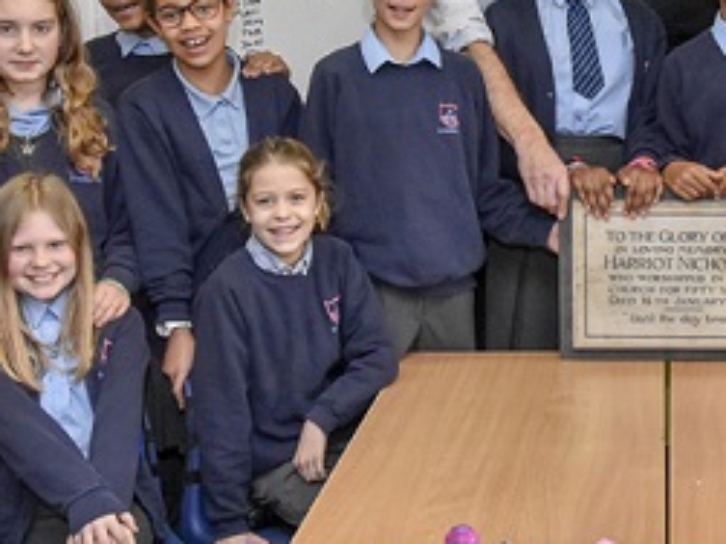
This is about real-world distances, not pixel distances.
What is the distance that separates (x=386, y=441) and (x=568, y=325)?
2.17ft

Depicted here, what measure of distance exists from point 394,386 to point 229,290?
393mm

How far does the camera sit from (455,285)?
3.70 meters

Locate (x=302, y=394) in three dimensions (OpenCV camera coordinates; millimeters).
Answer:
(-123, 258, 3417)

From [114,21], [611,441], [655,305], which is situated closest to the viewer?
[611,441]

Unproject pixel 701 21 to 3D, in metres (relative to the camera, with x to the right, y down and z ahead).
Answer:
(1.05, -0.78, 4.85)

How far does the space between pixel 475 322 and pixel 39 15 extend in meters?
1.24

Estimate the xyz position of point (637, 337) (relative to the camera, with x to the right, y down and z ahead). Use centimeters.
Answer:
(60, 14, 344)

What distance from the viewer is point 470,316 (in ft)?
12.3

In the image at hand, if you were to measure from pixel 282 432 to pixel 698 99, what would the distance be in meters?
1.23

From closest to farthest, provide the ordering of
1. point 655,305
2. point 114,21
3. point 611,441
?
1. point 611,441
2. point 655,305
3. point 114,21

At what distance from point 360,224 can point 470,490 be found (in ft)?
3.65

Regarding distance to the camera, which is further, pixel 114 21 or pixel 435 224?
pixel 114 21

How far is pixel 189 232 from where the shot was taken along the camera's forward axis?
148 inches

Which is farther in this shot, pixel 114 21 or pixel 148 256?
pixel 114 21

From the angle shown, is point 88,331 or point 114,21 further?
point 114,21

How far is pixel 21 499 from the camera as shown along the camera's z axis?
10.5 ft

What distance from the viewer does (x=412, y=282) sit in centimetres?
364

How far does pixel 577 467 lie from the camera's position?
108 inches

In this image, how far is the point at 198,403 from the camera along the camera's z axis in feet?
11.0

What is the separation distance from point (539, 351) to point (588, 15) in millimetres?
890

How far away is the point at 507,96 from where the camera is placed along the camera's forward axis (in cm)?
377

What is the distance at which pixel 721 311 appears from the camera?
3.39m
